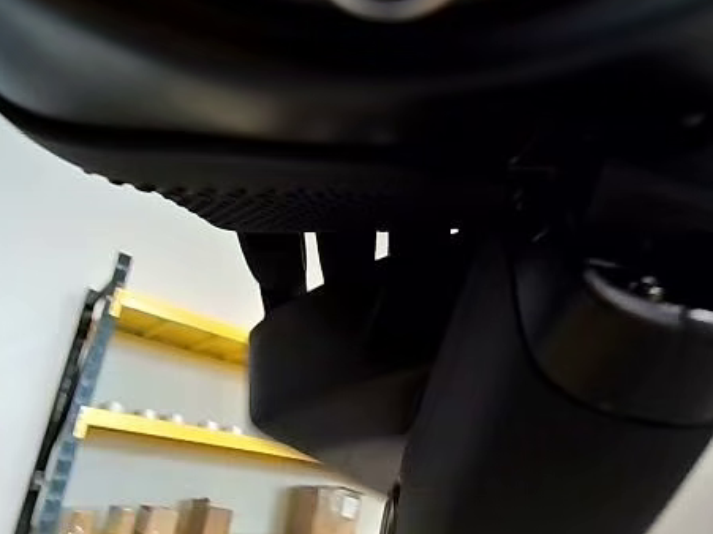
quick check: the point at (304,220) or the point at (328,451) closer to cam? the point at (304,220)
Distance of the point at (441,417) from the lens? around 8.4 centimeters
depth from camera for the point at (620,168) around 5.8 centimeters
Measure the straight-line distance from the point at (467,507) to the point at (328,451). around 4.4 centimeters
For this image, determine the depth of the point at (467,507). around 7.9 centimeters
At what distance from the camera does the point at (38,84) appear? around 6.2 centimeters
